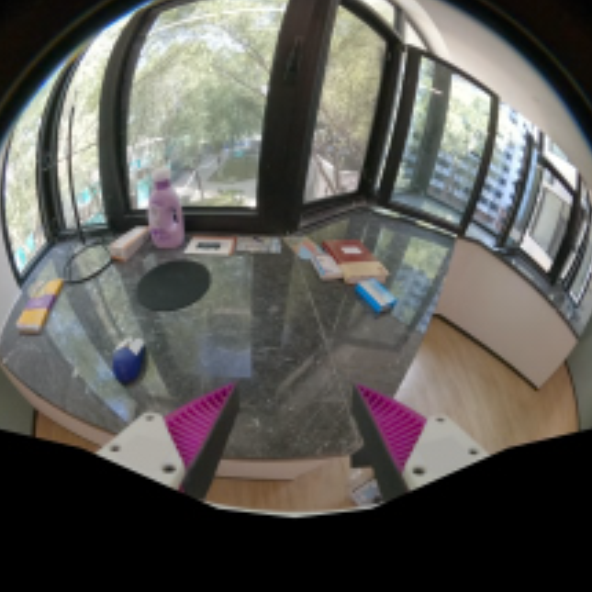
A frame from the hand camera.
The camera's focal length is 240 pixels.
closest between the dark marble-patterned desk @ [262, 337] and the spot at [408, 400] = the dark marble-patterned desk @ [262, 337]
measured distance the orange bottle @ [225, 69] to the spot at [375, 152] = not in frame
round black mat (x, y) = [172, 282]
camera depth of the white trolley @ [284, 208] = not found
pink bottle position in the image = [166, 210]
